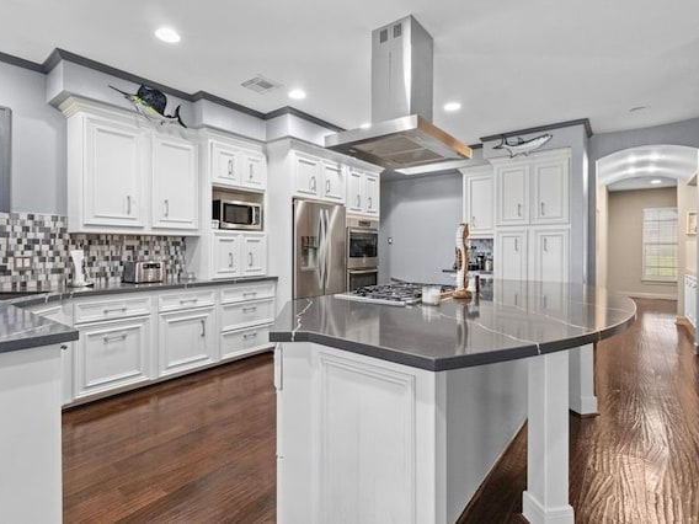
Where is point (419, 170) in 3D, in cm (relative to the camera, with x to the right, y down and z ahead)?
(110, -146, 634)

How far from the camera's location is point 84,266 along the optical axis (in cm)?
336

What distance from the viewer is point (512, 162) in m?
4.89

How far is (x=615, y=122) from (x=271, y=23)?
3.99 m

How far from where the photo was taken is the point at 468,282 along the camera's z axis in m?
2.41

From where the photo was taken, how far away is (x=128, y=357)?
3.14m

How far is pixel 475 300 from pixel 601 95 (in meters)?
2.88

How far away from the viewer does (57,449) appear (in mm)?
1290

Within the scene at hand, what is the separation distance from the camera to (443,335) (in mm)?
1330

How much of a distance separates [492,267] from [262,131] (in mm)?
3463

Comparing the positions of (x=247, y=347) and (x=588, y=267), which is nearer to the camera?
(x=247, y=347)

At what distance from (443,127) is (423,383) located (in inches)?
165

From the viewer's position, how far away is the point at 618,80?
345 centimetres

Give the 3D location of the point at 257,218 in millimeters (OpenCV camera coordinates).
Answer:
(-990, -472, 4296)

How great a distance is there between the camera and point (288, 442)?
1437 millimetres

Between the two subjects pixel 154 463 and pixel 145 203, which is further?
pixel 145 203

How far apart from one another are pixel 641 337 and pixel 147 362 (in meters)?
5.95

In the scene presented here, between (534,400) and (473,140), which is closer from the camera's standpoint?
(534,400)

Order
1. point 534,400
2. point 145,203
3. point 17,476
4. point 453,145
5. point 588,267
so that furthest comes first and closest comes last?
point 588,267 → point 145,203 → point 453,145 → point 534,400 → point 17,476

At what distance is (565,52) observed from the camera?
296 centimetres

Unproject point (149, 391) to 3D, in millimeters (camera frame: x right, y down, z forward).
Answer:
(-1610, 1045, 3196)

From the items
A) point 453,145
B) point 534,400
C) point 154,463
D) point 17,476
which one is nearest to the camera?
point 17,476

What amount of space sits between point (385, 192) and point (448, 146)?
4503 mm
